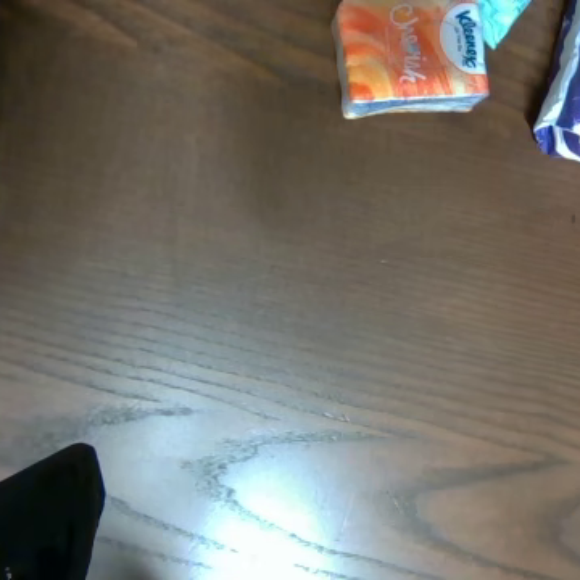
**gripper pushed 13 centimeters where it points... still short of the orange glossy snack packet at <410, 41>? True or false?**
true

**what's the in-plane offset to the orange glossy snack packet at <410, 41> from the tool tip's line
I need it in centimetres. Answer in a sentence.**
Correction is 3.1 centimeters to the right and 7.0 centimeters up.

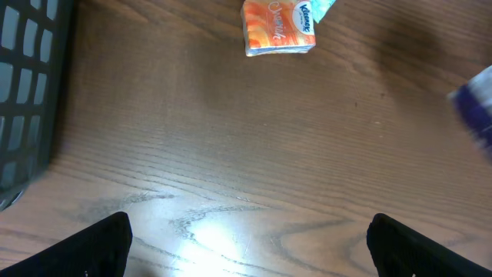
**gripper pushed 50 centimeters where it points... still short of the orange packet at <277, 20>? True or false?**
false

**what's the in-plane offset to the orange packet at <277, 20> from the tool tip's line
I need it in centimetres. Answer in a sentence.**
Correction is 3.1 centimeters to the right and 6.9 centimeters up.

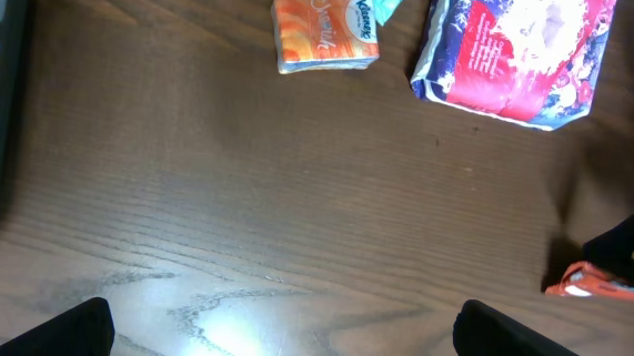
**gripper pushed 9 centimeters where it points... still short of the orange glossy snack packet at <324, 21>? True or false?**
true

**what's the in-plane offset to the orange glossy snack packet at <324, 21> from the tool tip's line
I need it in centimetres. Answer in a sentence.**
Correction is 3.1 centimeters to the right and 6.9 centimeters up.

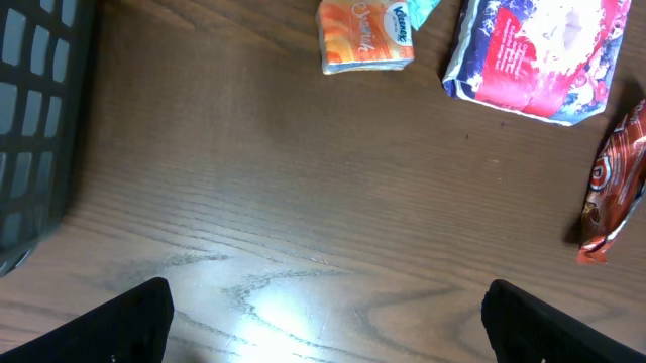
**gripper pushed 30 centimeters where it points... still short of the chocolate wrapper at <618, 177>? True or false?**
false

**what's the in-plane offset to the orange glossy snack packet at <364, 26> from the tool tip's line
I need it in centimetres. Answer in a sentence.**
Correction is 3.1 centimeters to the right and 6.9 centimeters up.

